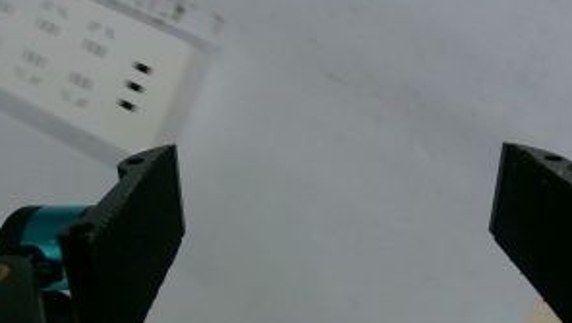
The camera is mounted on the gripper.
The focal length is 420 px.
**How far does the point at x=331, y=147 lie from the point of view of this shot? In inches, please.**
About 11.7 inches from the camera.

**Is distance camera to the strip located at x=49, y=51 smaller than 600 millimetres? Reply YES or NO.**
YES.

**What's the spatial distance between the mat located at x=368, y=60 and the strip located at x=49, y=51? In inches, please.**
The distance is about 9.0 inches.

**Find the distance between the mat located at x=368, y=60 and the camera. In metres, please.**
Looks like 0.291 metres.

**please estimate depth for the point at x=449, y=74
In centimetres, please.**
About 28.1 centimetres from the camera.

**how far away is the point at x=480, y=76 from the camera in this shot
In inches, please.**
Roughly 10.9 inches from the viewpoint.

